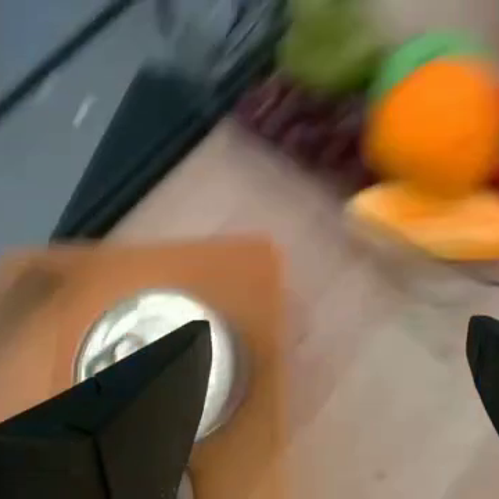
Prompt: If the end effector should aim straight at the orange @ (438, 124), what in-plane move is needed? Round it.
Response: Right 6 cm, then up 4 cm

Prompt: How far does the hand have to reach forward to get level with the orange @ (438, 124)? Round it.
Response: 14 cm

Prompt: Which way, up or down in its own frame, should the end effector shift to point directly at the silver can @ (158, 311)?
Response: Down

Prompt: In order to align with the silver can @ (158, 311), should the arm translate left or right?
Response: Left

